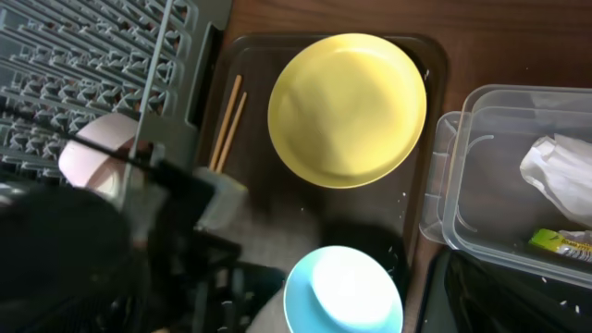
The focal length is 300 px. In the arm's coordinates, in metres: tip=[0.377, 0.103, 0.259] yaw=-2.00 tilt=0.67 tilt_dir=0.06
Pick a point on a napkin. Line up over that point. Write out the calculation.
Napkin: at (560, 166)
Where the gripper would land: (377, 230)
Error right in the picture ≈ 0.167 m
Error up in the picture ≈ 0.061 m
Picture right, in the arm's axes = (cos(yaw), sin(yaw)) = (cos(-2.00), sin(-2.00)) = (-0.416, -0.909)
Picture up, in the arm's axes = (-sin(yaw), cos(yaw)) = (0.909, -0.416)
Move = error right × picture right + error up × picture up = 0.167 × (-0.416, -0.909) + 0.061 × (0.909, -0.416) = (-0.014, -0.177) m
Goal = tip + move = (0.377, 0.103) + (-0.014, -0.177) = (0.363, -0.074) m
Length of the move = √((-0.014)² + (-0.177)²) = 0.178 m
Lined up before the move (within 0.02 m)? 0.178 ≥ 0.02, so no
